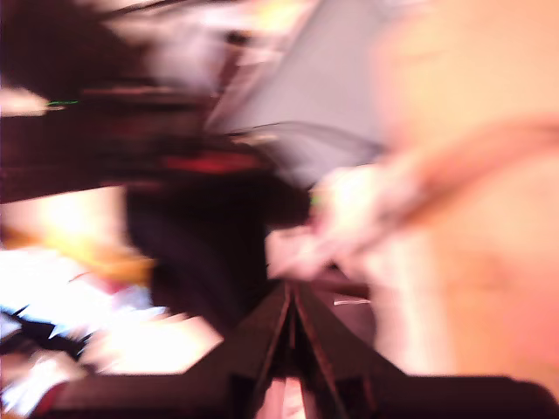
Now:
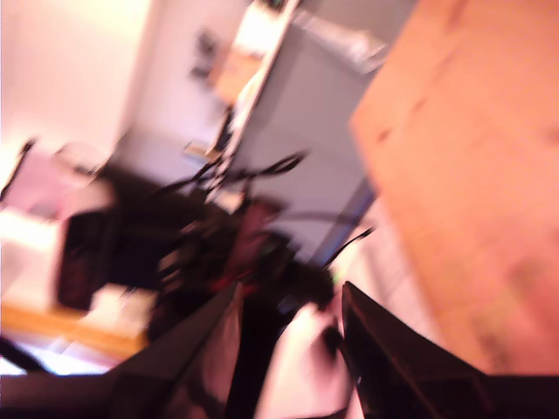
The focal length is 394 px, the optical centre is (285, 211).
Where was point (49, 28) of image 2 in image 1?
out of view
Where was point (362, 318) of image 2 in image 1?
on the gripper
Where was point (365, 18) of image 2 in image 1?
out of view
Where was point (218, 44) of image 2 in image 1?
out of view
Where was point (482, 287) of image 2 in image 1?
[479, 203]
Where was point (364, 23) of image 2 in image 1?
out of view
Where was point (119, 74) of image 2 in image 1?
out of view
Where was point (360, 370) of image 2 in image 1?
on the gripper
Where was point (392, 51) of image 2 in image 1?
out of view
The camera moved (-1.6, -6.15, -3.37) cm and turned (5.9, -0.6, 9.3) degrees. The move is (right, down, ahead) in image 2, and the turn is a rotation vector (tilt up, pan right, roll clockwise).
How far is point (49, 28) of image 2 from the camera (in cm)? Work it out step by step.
In image 1: out of view, so can't triangulate
Depth by eye ≈ 207.9 cm
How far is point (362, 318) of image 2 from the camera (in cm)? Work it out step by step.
In image 1: it moves with the camera, so can't triangulate
Depth by eye ≈ 10.5 cm
